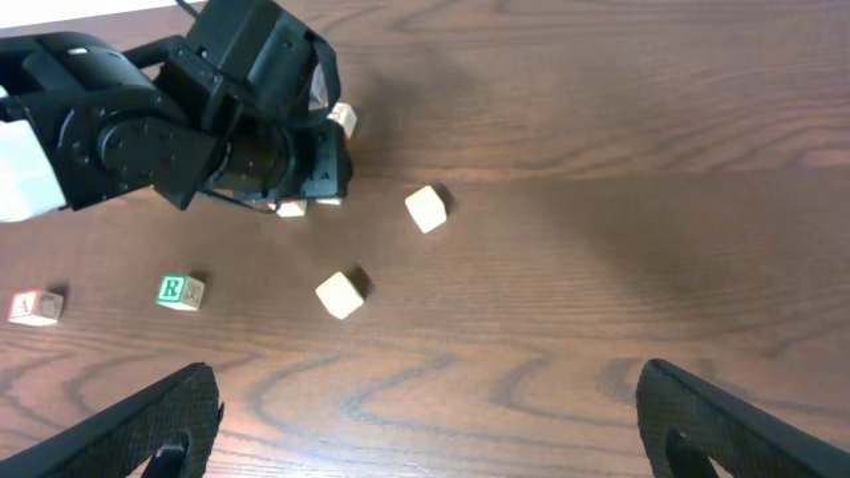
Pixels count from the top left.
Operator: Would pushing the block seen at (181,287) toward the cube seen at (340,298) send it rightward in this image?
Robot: yes
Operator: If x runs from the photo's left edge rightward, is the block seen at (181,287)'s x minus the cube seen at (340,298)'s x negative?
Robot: yes
